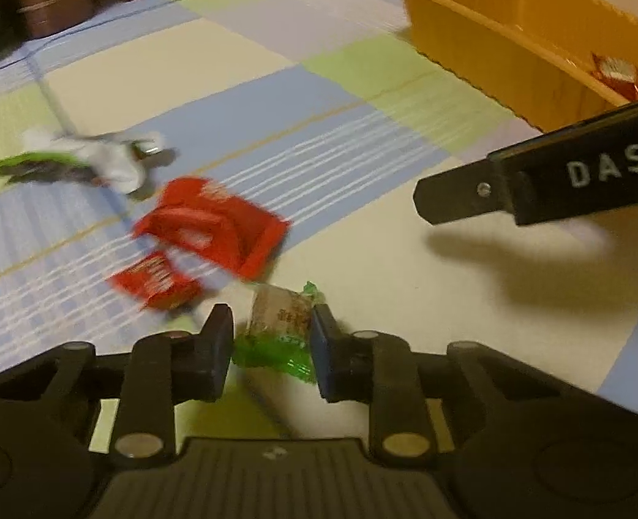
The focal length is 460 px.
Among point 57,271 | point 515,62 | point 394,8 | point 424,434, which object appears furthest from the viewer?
point 394,8

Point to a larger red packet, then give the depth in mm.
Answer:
[218,228], 193 mm

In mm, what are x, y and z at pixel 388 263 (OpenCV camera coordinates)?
(32, 2, 209)

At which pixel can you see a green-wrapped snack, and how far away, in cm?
[279,329], 14.9 cm

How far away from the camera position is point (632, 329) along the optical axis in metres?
0.183

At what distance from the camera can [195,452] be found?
0.062 metres

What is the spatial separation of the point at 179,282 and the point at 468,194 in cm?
11.8

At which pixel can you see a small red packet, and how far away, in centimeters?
[156, 282], 18.1 centimeters

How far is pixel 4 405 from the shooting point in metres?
0.062

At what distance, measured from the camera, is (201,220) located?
0.191 m

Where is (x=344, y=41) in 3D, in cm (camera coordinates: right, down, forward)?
(2.4, -18.2, 35.6)

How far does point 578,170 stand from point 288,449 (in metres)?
0.092

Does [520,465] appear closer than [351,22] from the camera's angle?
Yes

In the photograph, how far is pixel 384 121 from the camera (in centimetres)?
28.0

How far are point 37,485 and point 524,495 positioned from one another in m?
0.065

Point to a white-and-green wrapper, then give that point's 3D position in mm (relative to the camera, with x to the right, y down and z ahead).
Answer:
(84, 155), at (-130, -55, 226)

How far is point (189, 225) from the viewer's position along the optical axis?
0.633 ft

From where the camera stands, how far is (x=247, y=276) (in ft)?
0.636

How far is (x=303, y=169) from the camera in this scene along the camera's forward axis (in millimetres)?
249

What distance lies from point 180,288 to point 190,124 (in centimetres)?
13.8
